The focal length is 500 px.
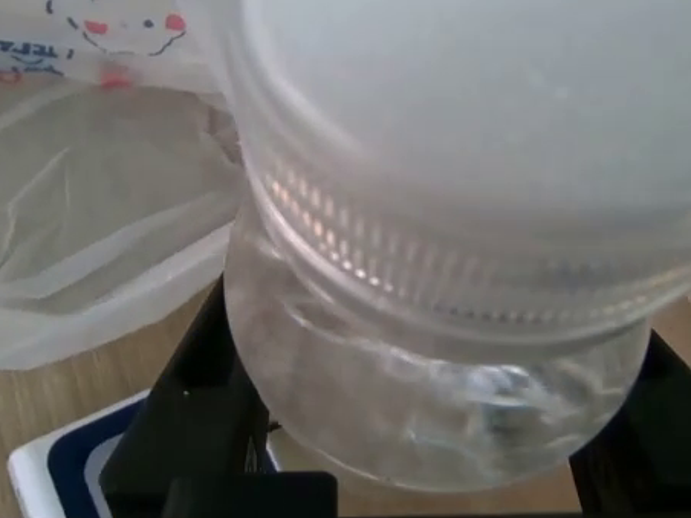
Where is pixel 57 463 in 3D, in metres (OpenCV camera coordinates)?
(-0.128, 0.091, 0.222)

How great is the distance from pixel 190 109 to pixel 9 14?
0.127 m

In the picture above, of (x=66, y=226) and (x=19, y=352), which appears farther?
(x=66, y=226)

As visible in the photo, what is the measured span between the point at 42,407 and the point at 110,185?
14.7cm

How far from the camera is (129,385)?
0.979ft

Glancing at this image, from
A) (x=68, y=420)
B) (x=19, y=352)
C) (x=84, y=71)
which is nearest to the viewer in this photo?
(x=19, y=352)

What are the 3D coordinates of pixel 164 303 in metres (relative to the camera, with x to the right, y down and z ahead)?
(-0.090, 0.022, 0.249)

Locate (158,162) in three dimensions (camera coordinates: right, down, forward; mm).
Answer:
(-135, -70, 362)

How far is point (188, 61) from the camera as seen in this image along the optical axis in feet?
1.173

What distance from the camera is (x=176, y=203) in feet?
1.163

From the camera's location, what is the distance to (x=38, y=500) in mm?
217

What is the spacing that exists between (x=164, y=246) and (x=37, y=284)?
0.077m

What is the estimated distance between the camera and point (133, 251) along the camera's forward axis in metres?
0.329

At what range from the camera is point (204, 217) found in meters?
0.357

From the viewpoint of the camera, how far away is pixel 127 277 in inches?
12.63

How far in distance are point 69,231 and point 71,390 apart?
100mm

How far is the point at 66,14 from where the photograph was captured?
11.97 inches

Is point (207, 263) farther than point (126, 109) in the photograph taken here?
No

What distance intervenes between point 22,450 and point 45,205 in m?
0.161

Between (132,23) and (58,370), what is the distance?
22.2 cm

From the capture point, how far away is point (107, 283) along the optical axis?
12.33 inches

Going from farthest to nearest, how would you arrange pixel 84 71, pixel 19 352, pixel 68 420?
pixel 84 71 > pixel 68 420 > pixel 19 352

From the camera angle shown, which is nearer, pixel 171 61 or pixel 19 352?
pixel 19 352
